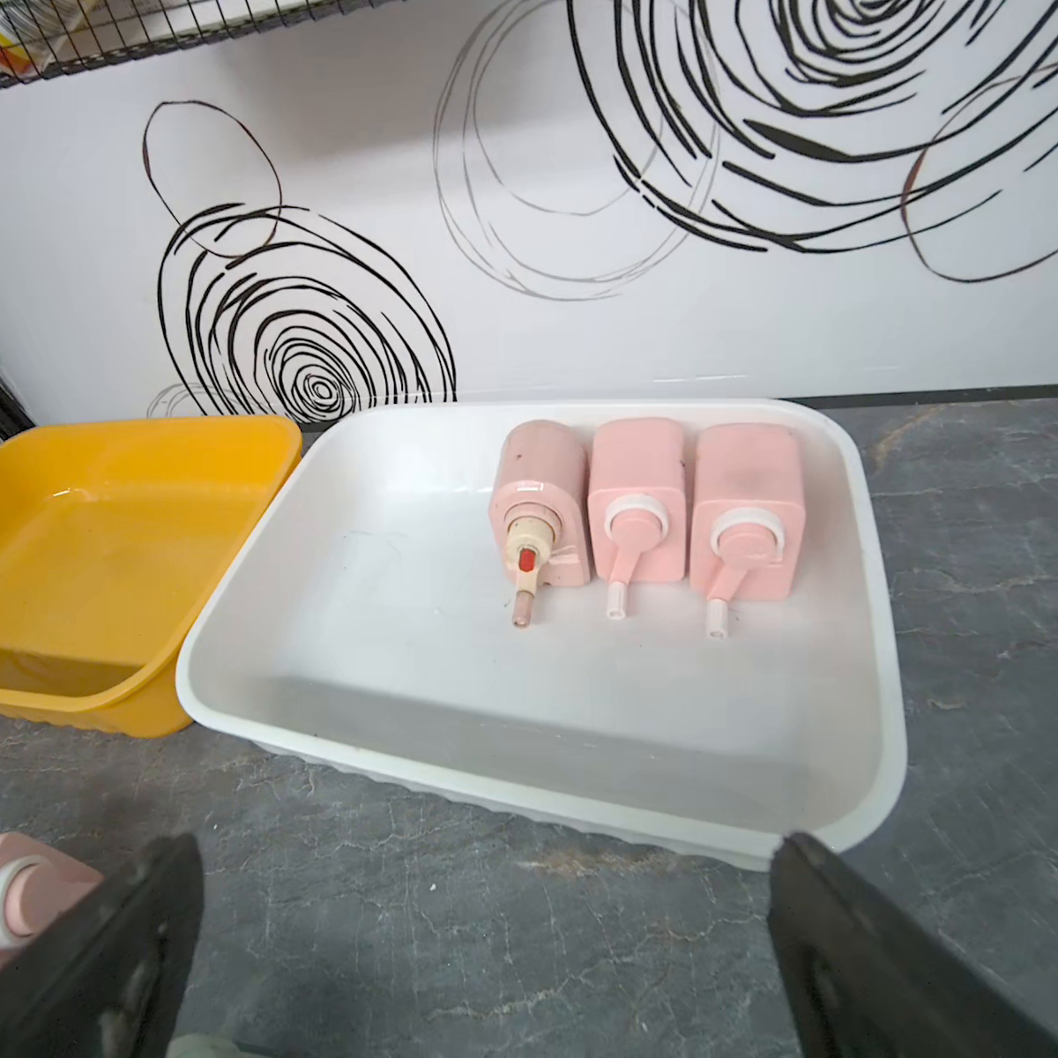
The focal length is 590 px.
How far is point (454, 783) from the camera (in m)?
0.249
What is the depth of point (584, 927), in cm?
26.8
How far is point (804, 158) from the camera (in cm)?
38.8
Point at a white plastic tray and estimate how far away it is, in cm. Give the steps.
Pixel: (632, 729)
Opposite edges: (262, 517), (897, 666)
Size in pixels = sqrt((897 - 262)^2 + (666 - 517)^2) = 652 px
True size: about 35.7 cm
Distance = focal length * true size / size in pixels = 590 * 35.7 / 652 = 32.3 cm
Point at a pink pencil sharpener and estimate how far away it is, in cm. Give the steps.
Pixel: (538, 512)
Opposite edges: (536, 420), (540, 585)
Size in pixels = sqrt((540 - 536)^2 + (585 - 420)^2) = 165 px
True size: about 9.6 cm
Distance = focal length * true size / size in pixels = 590 * 9.6 / 165 = 34.3 cm
